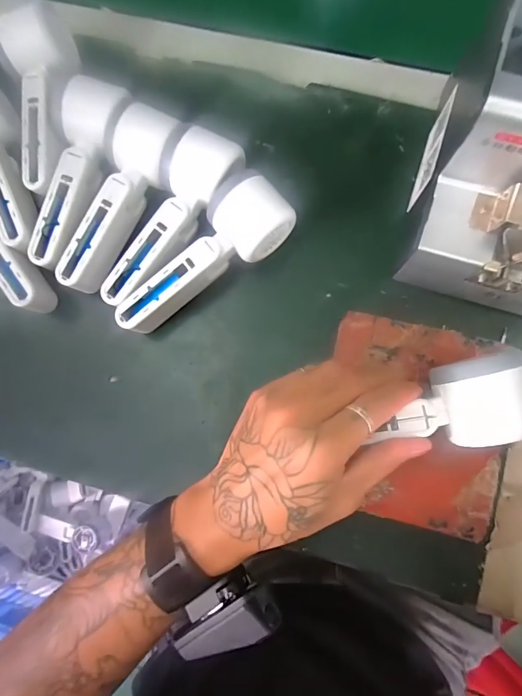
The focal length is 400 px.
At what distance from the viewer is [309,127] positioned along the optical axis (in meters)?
0.367

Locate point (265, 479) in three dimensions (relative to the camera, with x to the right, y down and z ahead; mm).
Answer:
(3, 75, 229)

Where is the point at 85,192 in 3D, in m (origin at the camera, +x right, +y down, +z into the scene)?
(-0.151, -0.134, 0.347)

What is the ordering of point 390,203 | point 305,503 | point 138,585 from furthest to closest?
point 390,203, point 138,585, point 305,503

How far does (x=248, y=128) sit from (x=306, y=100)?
59 mm

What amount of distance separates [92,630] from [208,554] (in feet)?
0.309

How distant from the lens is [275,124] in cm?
37.2

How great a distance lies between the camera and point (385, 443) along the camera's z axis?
0.841 feet

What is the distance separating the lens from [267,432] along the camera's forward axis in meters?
0.232

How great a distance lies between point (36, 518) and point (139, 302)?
0.721 m

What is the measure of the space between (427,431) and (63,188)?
0.341m

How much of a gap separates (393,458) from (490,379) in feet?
0.251

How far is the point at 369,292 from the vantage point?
352mm

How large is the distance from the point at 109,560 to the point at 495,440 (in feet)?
0.863

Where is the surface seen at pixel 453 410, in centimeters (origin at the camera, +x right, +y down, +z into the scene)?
(12.5, 4.1, 26.1)

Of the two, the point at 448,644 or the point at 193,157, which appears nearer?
the point at 193,157

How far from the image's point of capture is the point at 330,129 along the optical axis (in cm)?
36.1

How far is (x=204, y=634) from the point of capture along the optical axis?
10.19 inches

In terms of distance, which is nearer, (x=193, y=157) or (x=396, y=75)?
(x=193, y=157)

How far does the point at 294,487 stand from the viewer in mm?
221

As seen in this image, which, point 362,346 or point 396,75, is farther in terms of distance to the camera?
point 396,75

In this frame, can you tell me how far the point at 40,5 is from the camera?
1.129 ft

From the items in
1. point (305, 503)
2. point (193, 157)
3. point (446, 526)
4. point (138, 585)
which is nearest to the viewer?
point (305, 503)
